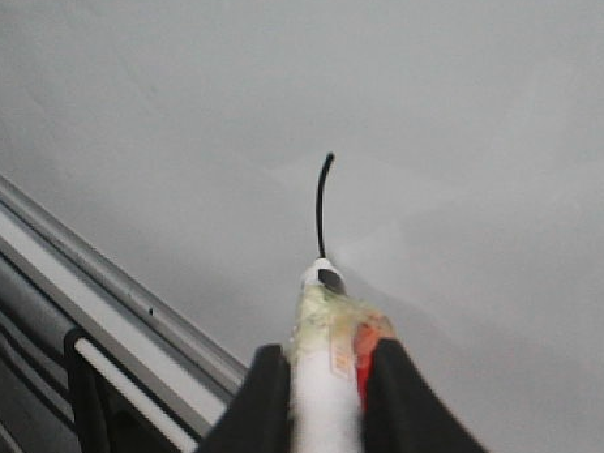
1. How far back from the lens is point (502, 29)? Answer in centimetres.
It's roughly 17cm from the lens.
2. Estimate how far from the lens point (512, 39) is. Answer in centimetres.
Around 17cm.
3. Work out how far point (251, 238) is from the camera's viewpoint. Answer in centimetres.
It's roughly 28cm from the lens.
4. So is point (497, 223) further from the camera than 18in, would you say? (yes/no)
no
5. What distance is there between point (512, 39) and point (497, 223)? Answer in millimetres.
Around 54mm, point to point.
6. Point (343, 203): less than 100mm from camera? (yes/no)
no
